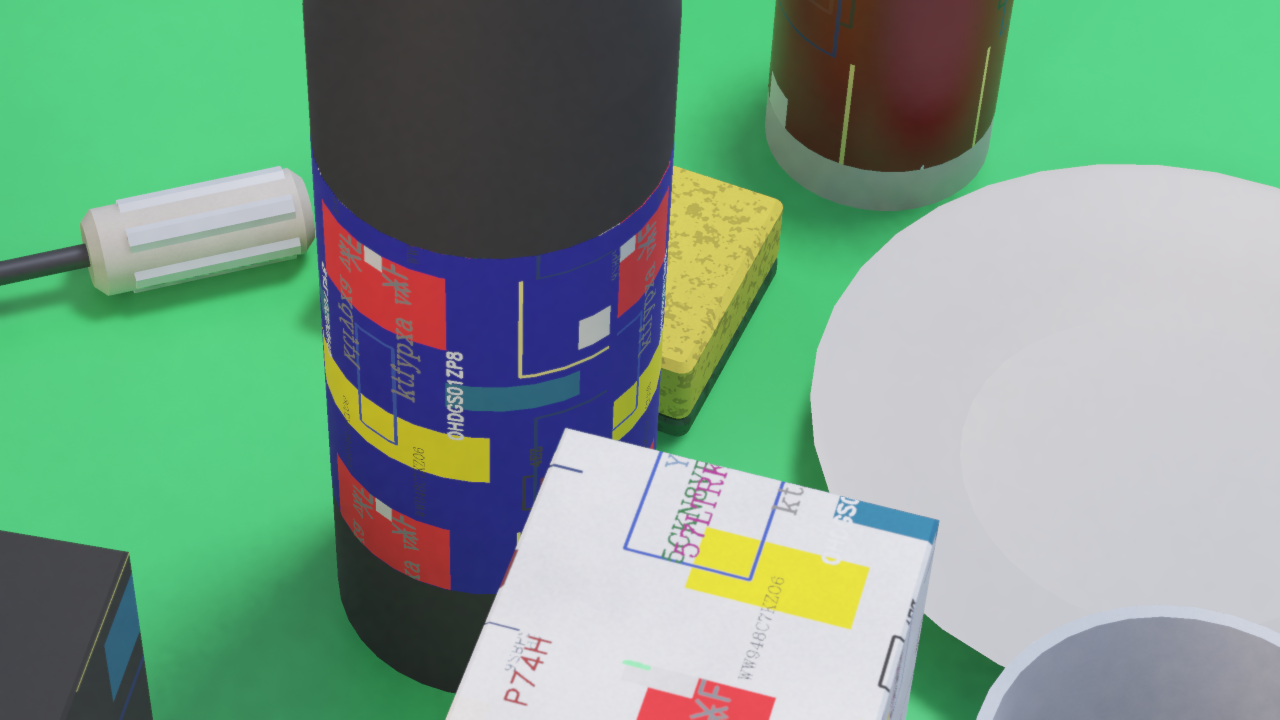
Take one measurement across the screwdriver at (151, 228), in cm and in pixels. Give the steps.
Actual span ≈ 2.4 cm
Edges: (144, 194), (164, 286)
Span in the image = sqrt((164 - 144)^2 + (286 - 194)^2) = 94 px
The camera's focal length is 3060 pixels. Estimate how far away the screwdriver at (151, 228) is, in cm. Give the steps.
Depth = focal length * actual span / span in the image = 3060 * 2.4 / 94 = 78.1 cm
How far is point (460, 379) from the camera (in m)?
0.643
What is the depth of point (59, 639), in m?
0.576
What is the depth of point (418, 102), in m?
0.588
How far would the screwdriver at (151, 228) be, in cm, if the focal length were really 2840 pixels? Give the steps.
Depth = focal length * actual span / span in the image = 2840 * 2.4 / 94 = 72.5 cm
